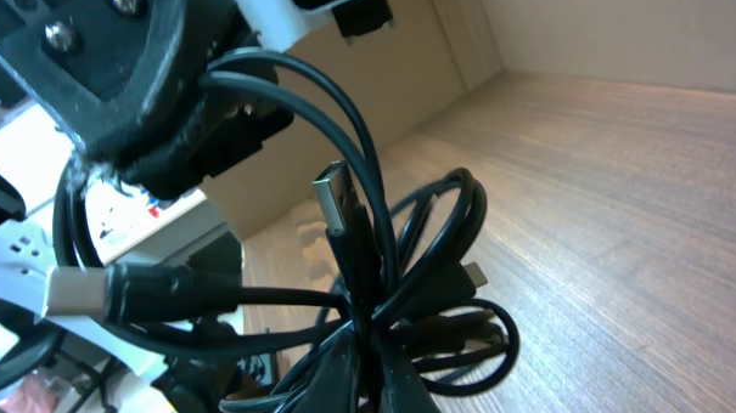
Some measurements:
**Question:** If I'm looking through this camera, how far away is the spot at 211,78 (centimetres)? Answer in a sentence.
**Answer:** From the lens, the spot at 211,78 is about 9.3 centimetres away.

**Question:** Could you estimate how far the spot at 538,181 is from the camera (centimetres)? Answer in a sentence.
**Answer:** The camera is separated from the spot at 538,181 by 59.6 centimetres.

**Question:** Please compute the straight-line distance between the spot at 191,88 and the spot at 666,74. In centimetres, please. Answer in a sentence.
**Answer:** Between the spot at 191,88 and the spot at 666,74, the distance is 74.9 centimetres.

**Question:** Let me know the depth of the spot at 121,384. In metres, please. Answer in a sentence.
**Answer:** In camera coordinates, the spot at 121,384 has a depth of 2.257 metres.

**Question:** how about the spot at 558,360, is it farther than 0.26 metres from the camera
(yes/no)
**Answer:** yes

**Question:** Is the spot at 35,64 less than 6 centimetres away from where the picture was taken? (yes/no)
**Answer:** no

